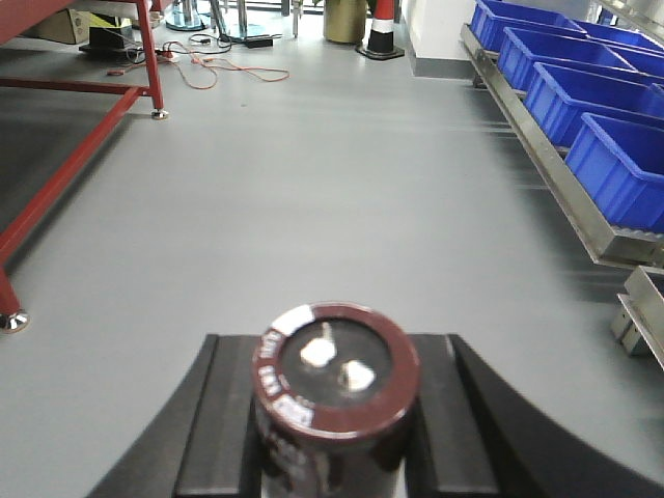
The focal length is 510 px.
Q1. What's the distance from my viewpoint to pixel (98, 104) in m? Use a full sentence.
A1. Measured from the camera, pixel (98, 104) is 2.63 m away.

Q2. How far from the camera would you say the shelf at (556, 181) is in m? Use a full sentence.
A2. In this image, the depth of the shelf at (556, 181) is roughly 1.57 m.

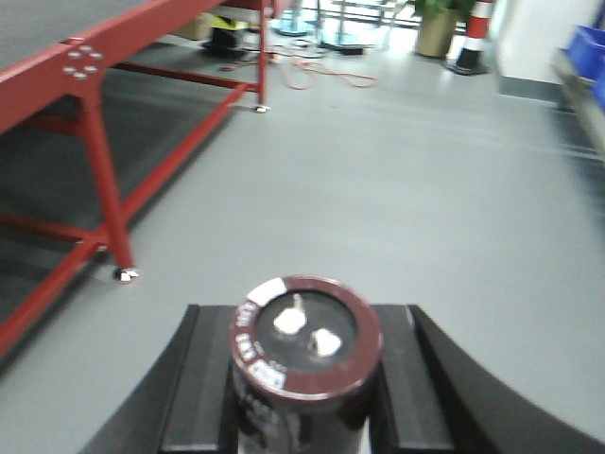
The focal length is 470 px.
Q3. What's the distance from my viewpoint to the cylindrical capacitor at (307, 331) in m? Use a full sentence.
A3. Measured from the camera, the cylindrical capacitor at (307, 331) is 0.10 m away.

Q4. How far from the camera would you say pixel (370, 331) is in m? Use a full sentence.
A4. In this image, the depth of pixel (370, 331) is roughly 0.11 m.

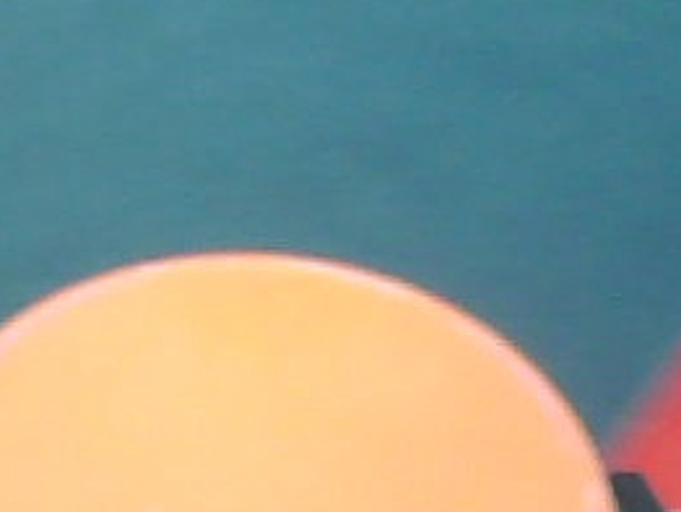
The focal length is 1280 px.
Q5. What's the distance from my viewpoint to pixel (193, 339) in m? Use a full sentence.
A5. Measured from the camera, pixel (193, 339) is 0.09 m away.

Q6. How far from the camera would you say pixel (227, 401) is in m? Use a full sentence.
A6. In this image, the depth of pixel (227, 401) is roughly 0.09 m.

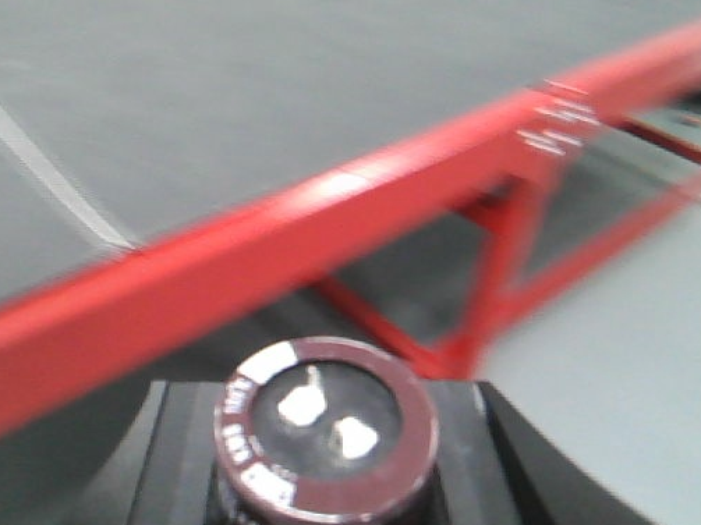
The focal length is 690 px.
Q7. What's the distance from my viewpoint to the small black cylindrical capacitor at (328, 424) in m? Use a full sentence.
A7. Measured from the camera, the small black cylindrical capacitor at (328, 424) is 0.09 m away.

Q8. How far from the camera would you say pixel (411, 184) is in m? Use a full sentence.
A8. In this image, the depth of pixel (411, 184) is roughly 0.74 m.

